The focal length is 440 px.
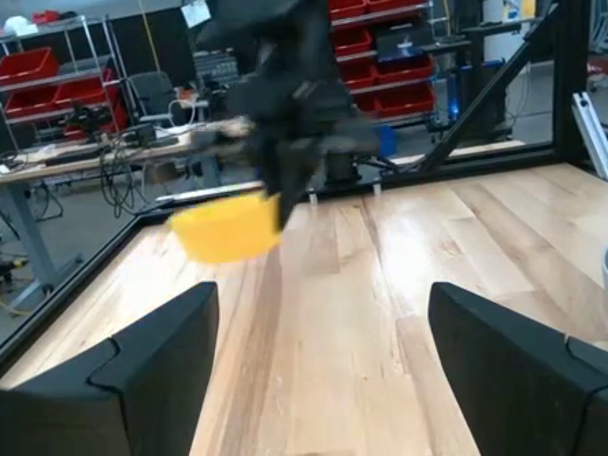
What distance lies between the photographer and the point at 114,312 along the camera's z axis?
0.490m

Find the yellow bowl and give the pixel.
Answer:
(226, 230)

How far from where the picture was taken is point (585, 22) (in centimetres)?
66.1

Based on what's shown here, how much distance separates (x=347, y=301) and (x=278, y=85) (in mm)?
223

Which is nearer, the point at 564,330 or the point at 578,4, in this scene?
the point at 564,330

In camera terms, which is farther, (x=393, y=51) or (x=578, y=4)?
(x=393, y=51)

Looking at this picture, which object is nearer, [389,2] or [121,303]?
[121,303]

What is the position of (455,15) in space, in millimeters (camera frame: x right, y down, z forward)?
(1153, -1622, 3414)

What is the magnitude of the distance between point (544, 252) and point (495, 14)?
3.515 m

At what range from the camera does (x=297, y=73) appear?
351mm

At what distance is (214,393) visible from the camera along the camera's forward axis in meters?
0.352

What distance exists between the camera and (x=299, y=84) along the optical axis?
352 mm

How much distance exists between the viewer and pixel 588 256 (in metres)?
0.470

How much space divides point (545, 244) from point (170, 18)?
3.684 m

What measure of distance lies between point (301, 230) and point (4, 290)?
101.94 inches

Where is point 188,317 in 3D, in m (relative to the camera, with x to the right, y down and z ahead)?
(-0.022, 0.017, 0.084)

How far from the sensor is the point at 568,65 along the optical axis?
0.687m

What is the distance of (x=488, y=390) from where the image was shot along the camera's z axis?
8.3 centimetres
